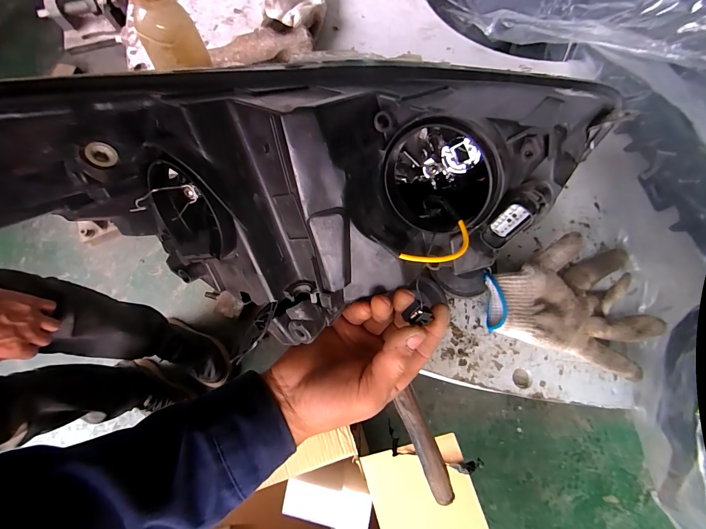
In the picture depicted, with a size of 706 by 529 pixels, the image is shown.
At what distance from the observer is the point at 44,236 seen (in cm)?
100.1

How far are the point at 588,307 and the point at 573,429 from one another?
65.5cm

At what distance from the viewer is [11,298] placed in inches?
17.24

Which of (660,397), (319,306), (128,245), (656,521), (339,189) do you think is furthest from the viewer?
(128,245)

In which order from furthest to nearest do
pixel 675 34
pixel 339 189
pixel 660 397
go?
pixel 675 34 > pixel 660 397 > pixel 339 189

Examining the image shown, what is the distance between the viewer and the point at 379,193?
0.784 feet

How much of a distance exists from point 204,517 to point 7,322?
437 mm

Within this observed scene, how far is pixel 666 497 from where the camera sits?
282 millimetres

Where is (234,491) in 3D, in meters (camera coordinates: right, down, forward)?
(-0.079, 0.153, 0.213)

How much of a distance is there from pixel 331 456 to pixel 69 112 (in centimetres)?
55.2

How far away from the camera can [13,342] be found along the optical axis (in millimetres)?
427

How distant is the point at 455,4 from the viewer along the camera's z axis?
63.0 centimetres

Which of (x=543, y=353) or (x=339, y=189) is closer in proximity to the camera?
(x=339, y=189)

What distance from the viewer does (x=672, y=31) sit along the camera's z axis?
41.0cm

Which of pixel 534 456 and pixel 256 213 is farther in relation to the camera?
pixel 534 456

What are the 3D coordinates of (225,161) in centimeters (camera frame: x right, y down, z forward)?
(-8.0, -6.5, 19.9)

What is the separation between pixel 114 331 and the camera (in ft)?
2.062

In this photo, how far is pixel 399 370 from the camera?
0.228 m

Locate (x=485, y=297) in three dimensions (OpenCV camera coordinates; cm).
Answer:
(16.0, 4.0, 38.4)

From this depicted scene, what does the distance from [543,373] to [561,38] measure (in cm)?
50.3

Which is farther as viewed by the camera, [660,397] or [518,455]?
[518,455]

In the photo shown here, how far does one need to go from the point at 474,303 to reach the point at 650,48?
41.5 centimetres

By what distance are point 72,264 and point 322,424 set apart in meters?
1.107
